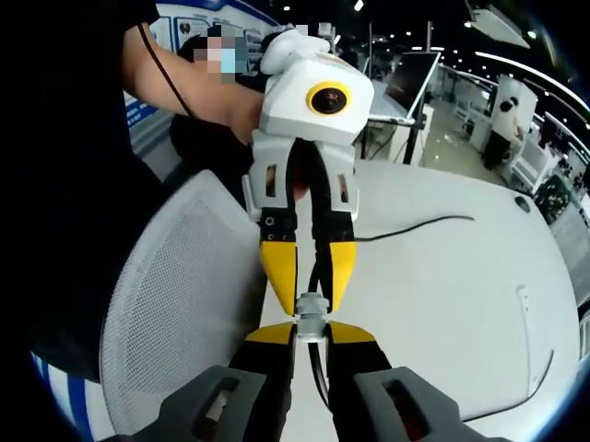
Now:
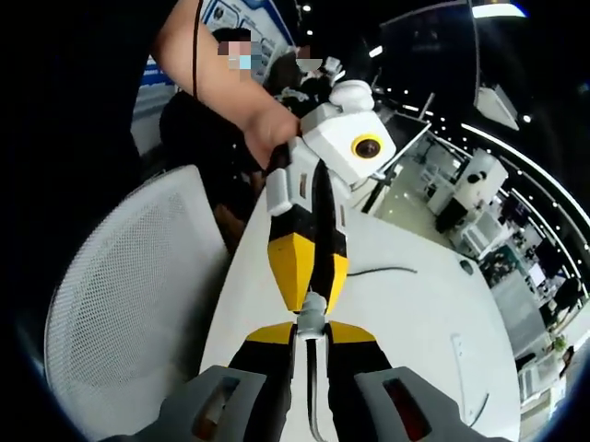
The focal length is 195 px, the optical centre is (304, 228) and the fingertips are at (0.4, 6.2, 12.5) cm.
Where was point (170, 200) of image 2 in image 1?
[192, 208]
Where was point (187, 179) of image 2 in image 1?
[204, 184]
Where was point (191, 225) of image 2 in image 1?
[221, 223]
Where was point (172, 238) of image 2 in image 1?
[206, 241]
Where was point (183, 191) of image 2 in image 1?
[205, 196]
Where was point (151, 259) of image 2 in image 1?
[189, 266]
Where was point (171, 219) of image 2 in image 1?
[199, 225]
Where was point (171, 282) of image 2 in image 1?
[215, 281]
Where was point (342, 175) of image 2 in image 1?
[330, 139]
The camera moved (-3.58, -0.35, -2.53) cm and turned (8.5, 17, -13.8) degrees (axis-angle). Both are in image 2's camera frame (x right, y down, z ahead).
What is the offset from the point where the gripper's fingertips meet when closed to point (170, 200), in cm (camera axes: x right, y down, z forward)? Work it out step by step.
In image 1: (192, 208)
Lens distortion: too large to triangulate
Estimated depth ≈ 23.6 cm
Right of the camera ≈ -19.8 cm
Down from the camera ≈ -4.2 cm
Offset = (right, down, depth) - fingertips = (-19.8, -4.2, 23.6) - (0.4, 6.2, 12.5) = (-20.2, -10.4, 11.1) cm
Between the fingers? no
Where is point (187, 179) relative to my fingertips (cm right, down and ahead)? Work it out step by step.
In image 1: (204, 184)
Lens distortion: too large to triangulate
Estimated depth ≈ 25.6 cm
Right of the camera ≈ -18.0 cm
Down from the camera ≈ -7.7 cm
Offset = (right, down, depth) - fingertips = (-18.0, -7.7, 25.6) - (0.4, 6.2, 12.5) = (-18.4, -13.9, 13.1) cm
Between the fingers? no
